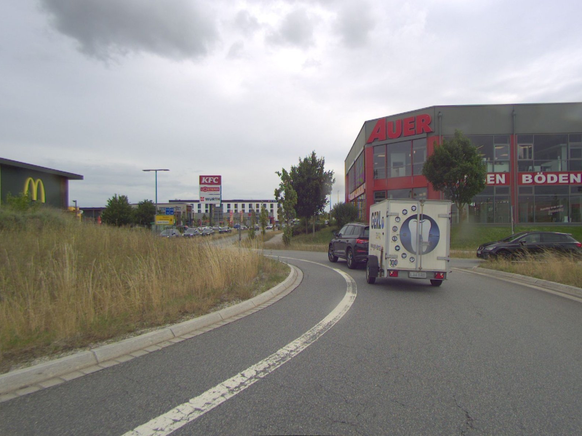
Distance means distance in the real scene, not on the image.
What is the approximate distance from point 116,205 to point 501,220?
52958mm

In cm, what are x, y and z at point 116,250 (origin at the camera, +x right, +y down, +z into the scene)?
(-461, 84, 959)

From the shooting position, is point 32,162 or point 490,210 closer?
point 490,210

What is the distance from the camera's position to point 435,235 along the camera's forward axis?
7.83m

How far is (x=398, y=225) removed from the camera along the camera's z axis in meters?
7.91

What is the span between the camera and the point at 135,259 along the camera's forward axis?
892cm

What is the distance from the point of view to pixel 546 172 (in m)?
32.5

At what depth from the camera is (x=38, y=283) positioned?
20.6 ft

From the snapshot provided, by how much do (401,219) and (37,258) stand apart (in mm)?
7644

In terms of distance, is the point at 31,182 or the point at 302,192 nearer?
the point at 302,192

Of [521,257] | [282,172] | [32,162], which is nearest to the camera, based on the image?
[521,257]

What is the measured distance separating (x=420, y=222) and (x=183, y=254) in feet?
20.2

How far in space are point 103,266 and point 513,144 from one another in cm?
3583

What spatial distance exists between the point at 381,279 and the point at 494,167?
1157 inches

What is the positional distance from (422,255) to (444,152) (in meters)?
20.5

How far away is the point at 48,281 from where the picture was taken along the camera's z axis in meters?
6.43

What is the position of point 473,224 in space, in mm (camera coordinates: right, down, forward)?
(15635, 561, 30325)

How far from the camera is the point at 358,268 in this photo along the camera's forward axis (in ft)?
39.4

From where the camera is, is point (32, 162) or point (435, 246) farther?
point (32, 162)

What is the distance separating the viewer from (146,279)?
666 centimetres

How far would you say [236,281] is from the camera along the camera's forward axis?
26.7 feet

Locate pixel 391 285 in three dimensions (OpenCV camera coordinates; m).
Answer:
(2.25, 1.44, 7.93)

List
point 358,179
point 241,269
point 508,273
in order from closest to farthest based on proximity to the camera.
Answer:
point 241,269 → point 508,273 → point 358,179
